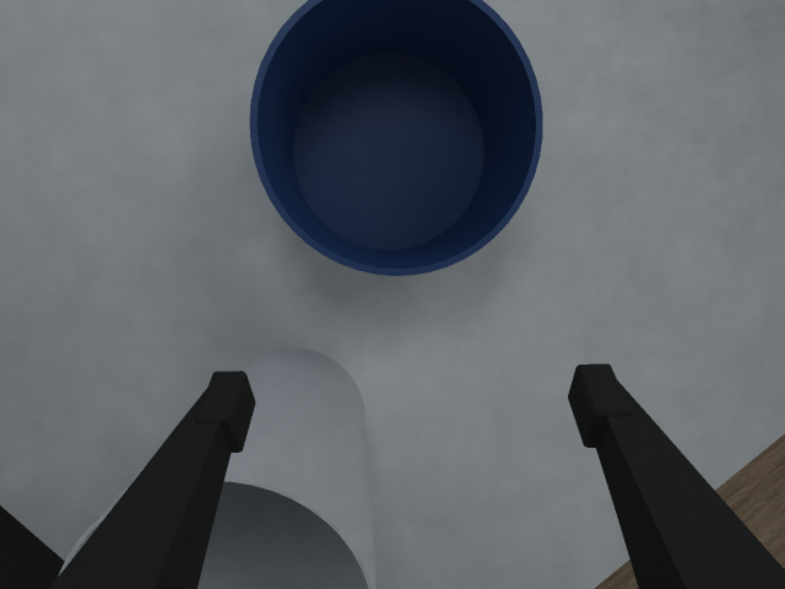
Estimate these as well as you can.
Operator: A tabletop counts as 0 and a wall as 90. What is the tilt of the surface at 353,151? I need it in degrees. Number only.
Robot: 0
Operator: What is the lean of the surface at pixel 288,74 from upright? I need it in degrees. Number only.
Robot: 2
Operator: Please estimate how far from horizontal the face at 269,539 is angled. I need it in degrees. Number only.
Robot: 88
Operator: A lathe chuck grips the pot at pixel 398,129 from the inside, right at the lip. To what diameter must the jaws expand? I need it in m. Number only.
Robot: 0.158
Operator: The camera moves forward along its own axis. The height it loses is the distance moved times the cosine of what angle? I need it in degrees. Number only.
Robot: 9
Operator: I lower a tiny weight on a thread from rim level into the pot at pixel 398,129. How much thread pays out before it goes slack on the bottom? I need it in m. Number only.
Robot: 0.110
